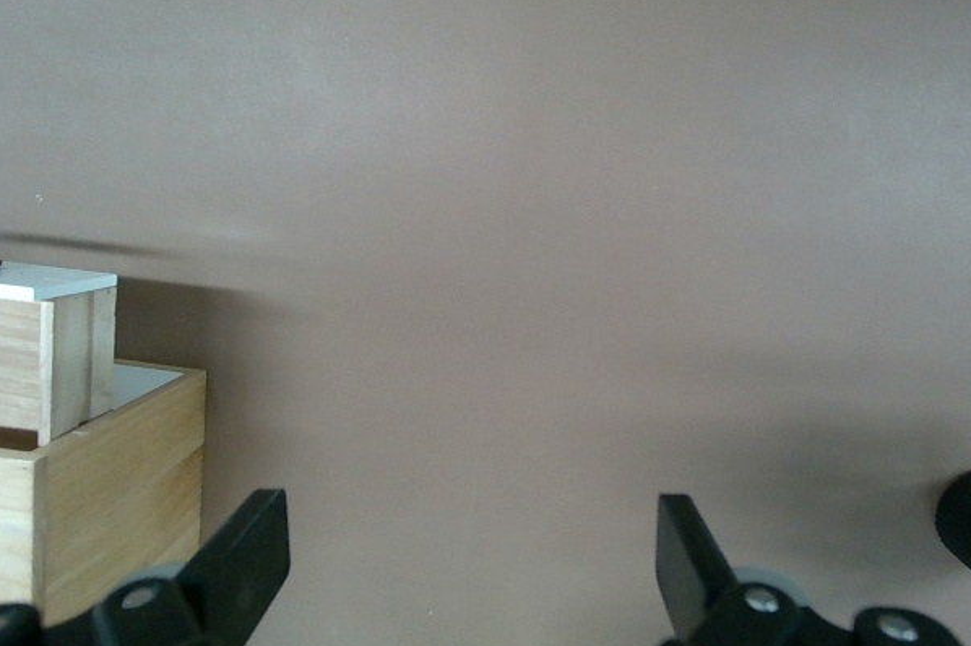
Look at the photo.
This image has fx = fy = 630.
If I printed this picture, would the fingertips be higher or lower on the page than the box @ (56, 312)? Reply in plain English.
The fingertips are lower in the picture.
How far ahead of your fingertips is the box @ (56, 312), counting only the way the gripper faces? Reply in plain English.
Looking down the gripper's axis, the fingertips are behind the box @ (56, 312) by 259 mm.
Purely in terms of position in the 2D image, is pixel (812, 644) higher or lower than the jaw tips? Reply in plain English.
Pixel (812, 644) is lower in the 2D image.
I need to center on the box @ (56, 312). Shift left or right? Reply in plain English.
Aligning the TCP with the box @ (56, 312) requires a shift to the left.
